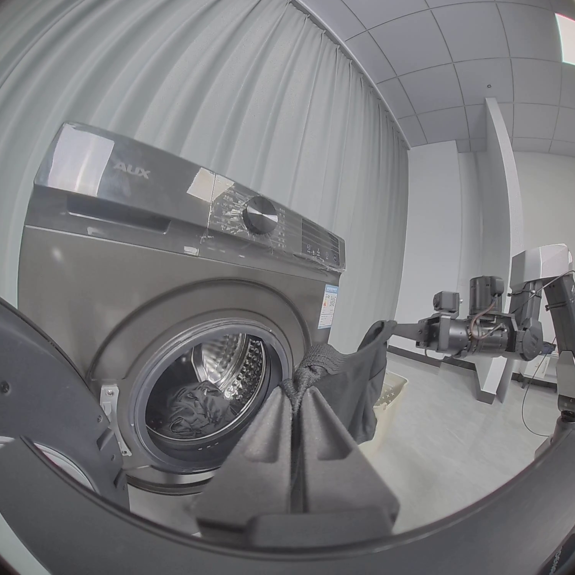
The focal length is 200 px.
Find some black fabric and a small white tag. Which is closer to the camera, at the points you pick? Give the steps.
Black fabric: pixel (195, 410), depth ≈ 38.5 cm
Small white tag: pixel (331, 291), depth ≈ 50.3 cm
Depths: 38.5 < 50.3
Closer: black fabric
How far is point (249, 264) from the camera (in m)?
0.31
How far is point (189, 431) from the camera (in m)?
0.35
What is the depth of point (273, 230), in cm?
31.4
